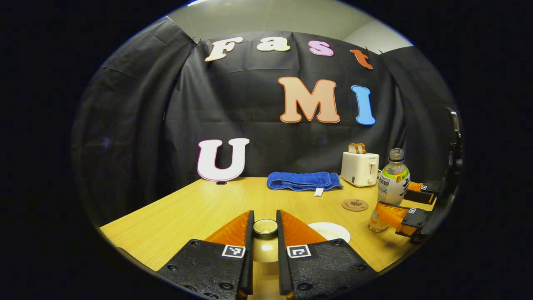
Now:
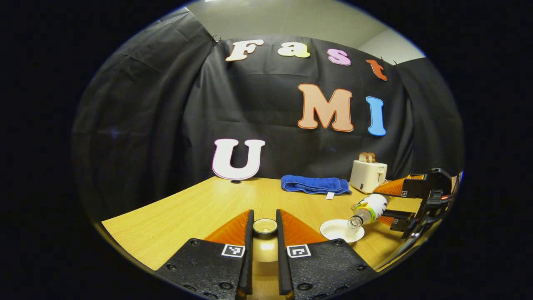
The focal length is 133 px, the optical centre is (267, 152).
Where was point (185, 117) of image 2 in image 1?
[167, 121]
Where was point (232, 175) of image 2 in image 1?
[218, 176]
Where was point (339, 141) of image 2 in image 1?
[325, 133]
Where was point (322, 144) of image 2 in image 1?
[307, 137]
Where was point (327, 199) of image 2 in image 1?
[315, 196]
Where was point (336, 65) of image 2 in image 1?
[318, 56]
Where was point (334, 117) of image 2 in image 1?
[318, 109]
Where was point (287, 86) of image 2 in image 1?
[268, 80]
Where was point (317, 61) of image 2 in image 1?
[297, 53]
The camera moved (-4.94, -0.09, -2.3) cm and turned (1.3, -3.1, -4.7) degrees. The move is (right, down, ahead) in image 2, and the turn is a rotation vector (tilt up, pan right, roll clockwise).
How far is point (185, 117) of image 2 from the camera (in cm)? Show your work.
In image 1: (167, 121)
Lens distortion: too large to triangulate
Depth: about 71.2 cm
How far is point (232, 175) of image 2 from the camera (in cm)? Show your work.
In image 1: (218, 176)
Lens distortion: too large to triangulate
Depth: about 70.5 cm
